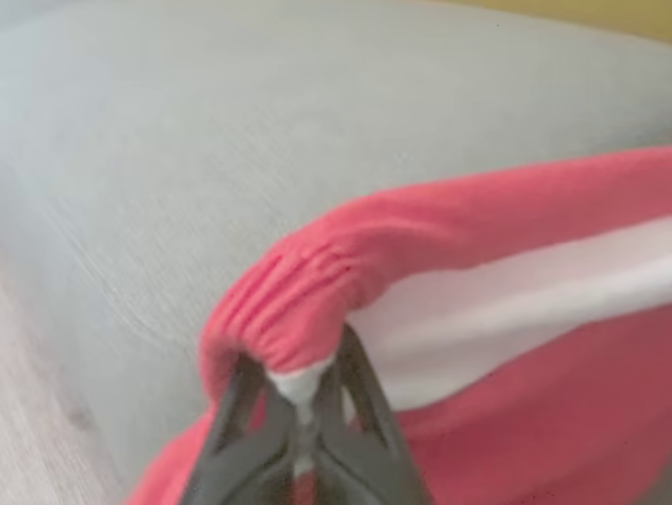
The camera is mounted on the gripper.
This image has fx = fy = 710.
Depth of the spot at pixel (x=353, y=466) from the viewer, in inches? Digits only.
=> 3.1
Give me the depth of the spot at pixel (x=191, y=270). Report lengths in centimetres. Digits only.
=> 45.0
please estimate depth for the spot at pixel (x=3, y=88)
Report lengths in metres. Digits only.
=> 0.886
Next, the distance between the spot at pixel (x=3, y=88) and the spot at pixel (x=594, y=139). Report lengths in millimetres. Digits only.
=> 718
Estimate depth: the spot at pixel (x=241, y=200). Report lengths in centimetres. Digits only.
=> 49.3
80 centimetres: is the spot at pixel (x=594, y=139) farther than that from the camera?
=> No
